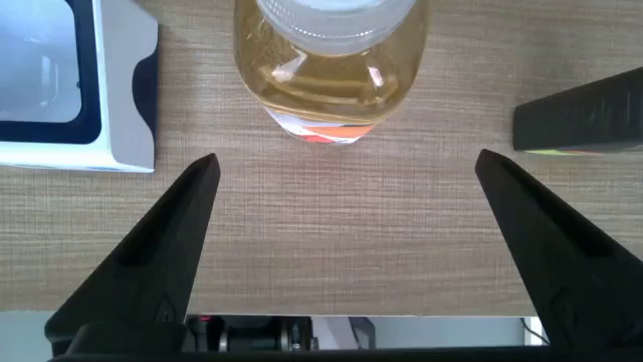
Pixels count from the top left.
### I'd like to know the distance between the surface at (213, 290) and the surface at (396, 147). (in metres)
0.173 metres

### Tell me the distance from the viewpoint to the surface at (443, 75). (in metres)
0.244 metres

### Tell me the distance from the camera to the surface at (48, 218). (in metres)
0.249 metres

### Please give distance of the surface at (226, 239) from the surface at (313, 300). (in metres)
0.079 metres

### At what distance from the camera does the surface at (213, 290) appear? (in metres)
0.246 metres

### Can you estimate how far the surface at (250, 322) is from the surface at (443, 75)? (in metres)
0.233 metres

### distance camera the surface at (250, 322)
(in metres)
0.245 metres

